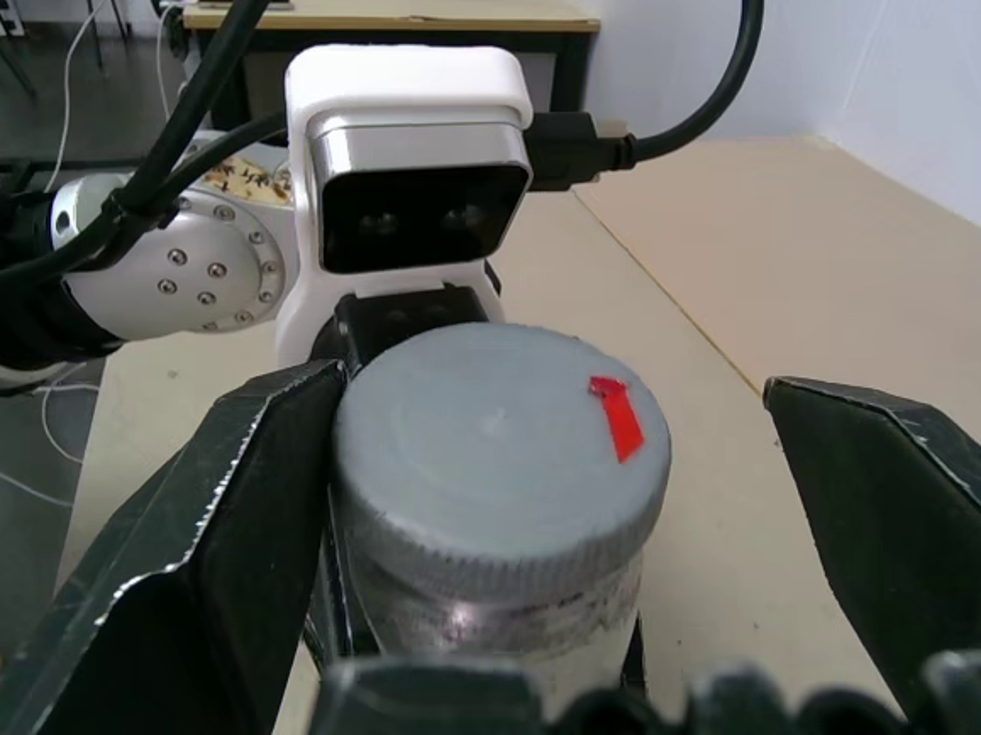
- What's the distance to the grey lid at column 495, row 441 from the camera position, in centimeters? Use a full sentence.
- Measured from the camera, the grey lid at column 495, row 441 is 8.8 centimeters away.
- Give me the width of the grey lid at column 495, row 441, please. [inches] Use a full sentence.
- The physical width of the grey lid at column 495, row 441 comes out to 1.7 inches.
